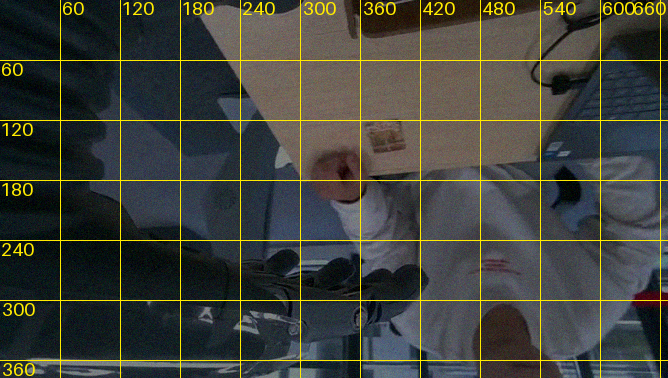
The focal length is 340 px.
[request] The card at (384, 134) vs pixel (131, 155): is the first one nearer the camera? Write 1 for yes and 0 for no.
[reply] 1
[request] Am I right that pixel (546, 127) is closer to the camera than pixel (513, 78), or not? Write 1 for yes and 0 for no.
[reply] 0
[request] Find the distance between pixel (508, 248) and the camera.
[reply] Approx. 82.3 centimeters.
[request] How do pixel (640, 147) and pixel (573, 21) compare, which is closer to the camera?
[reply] Pixel (573, 21).
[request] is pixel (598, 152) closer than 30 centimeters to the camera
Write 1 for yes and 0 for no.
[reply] 0
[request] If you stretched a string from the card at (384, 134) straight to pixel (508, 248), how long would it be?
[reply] Approx. 50.4 centimeters.
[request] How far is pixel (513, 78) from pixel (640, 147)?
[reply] Approx. 31.0 centimeters.
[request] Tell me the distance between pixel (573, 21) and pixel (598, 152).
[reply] Approx. 30.5 centimeters.
